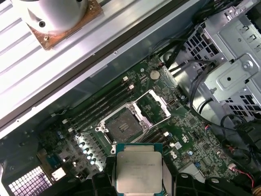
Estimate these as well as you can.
Input: Which has more distance from the camera: the drive cage near (232,61) or the cpu cover near (153,107)?
Output: the cpu cover
Input: Compute the depth of the spot at (140,14) in camera coordinates. Round it. Write numbers in words.
Output: thirty-six centimetres
Input: By what amount is the spot at (186,28) deeper than the spot at (92,76)? Round it. Write numbers in words.
Output: ten centimetres
Input: How far does the spot at (72,172) lie from the point of view of this shot? Round it. Write numbers in words.
Output: thirty-three centimetres
Input: Does the spot at (213,125) lie beyond 50 centimetres of the camera?
Output: no
Input: How far is the spot at (156,33) from me, looking through this camera? Round it. Write numbers in words.
Output: twenty-three centimetres
Input: What is the distance between the camera and the spot at (95,167)? Round it. Write numbers in words.
Output: thirty-three centimetres
Input: What distance separates the drive cage near (232,61) from the spot at (92,76)? Round it. Write numbers in words.
Output: twenty-two centimetres
